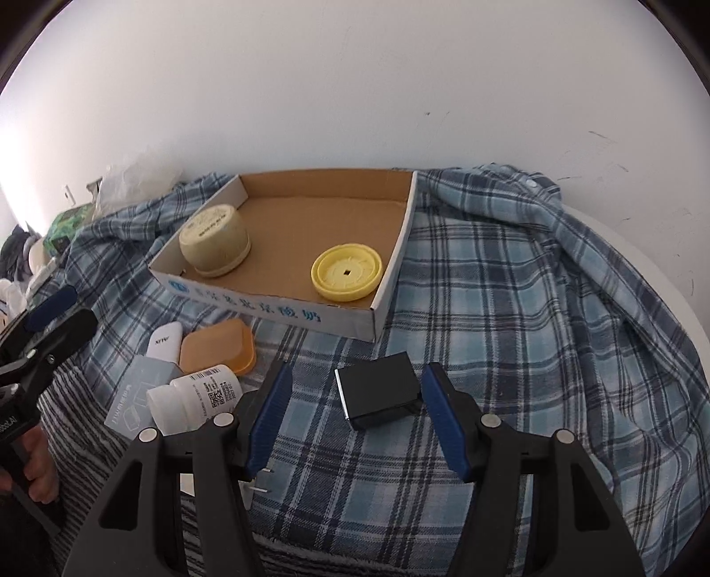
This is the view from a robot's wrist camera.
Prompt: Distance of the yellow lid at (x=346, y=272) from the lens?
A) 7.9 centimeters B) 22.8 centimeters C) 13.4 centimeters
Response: B

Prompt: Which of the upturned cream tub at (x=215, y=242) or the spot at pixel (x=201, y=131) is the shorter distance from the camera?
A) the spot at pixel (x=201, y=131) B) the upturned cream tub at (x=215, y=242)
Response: B

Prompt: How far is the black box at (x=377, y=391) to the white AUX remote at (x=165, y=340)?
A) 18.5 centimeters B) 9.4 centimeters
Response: A

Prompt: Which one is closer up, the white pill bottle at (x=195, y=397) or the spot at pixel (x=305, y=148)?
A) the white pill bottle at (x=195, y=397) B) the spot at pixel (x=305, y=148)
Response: A

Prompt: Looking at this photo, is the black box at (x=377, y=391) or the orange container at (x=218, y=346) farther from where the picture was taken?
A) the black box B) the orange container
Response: B

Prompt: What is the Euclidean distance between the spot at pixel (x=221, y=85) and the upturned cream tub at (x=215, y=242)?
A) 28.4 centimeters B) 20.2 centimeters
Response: A

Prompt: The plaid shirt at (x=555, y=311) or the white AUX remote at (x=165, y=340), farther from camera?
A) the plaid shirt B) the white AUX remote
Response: B

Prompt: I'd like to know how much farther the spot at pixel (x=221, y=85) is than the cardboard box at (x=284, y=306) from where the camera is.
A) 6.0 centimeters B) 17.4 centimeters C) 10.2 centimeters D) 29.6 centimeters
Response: C

